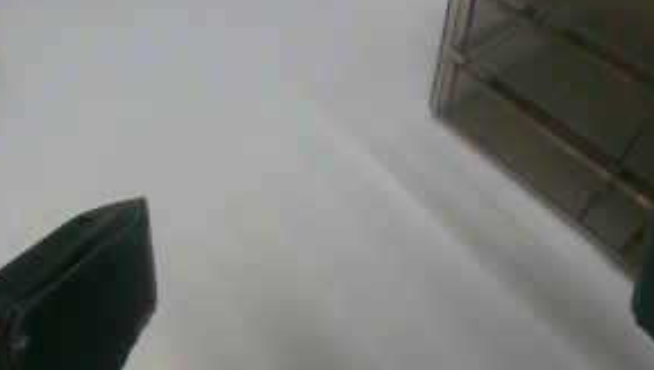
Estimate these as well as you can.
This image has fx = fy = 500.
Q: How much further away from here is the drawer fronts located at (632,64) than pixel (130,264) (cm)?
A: 6.1 centimetres
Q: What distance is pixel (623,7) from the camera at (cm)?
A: 13.7 centimetres
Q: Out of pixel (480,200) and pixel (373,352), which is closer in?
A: pixel (373,352)
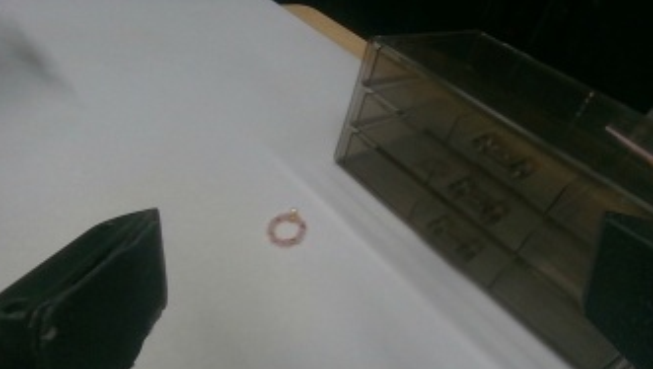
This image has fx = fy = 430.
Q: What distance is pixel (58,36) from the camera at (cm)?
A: 41.6 centimetres
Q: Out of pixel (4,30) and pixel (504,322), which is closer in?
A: pixel (504,322)
